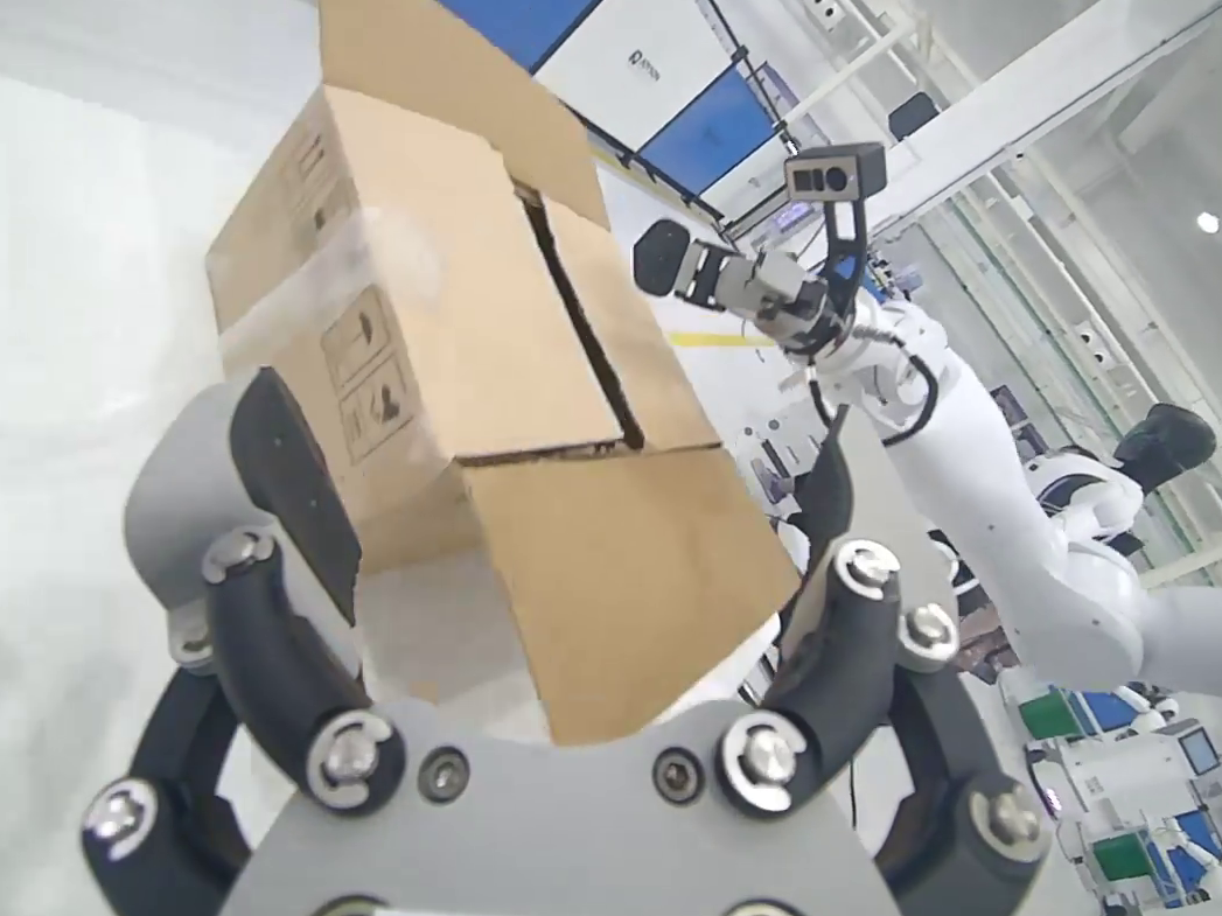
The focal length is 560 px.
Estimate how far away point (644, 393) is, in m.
0.386
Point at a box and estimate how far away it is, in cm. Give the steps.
Pixel: (423, 260)
Edges: (306, 106), (699, 677)
Size in pixels = sqrt((699 - 306)^2 + (677 - 106)^2) = 693 px
Physical size: about 35.9 cm
Distance = focal length * physical size / size in pixels = 560 * 35.9 / 693 = 29.0 cm
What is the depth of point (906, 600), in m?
0.082
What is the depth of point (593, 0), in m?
2.897
